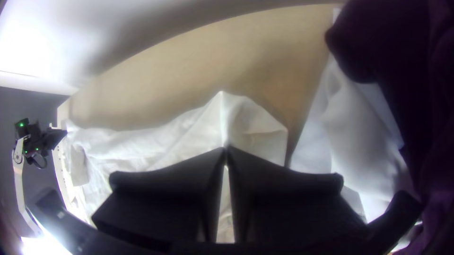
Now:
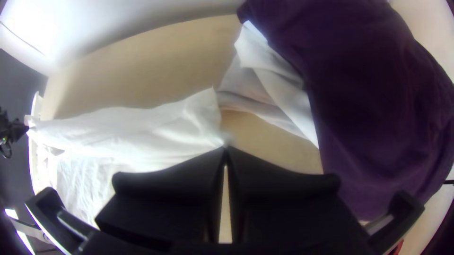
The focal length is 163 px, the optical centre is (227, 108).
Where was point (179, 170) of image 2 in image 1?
on the gripper
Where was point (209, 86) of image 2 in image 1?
hidden
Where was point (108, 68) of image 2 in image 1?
[105, 113]
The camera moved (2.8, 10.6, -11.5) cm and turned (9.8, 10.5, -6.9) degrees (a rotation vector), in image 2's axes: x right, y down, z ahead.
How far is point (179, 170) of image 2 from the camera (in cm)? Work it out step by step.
Match in image 1: it moves with the camera, so can't triangulate
Estimated depth ≈ 5.6 cm
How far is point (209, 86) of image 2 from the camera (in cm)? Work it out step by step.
Match in image 1: hidden, so can't triangulate
Estimated depth ≈ 23.5 cm
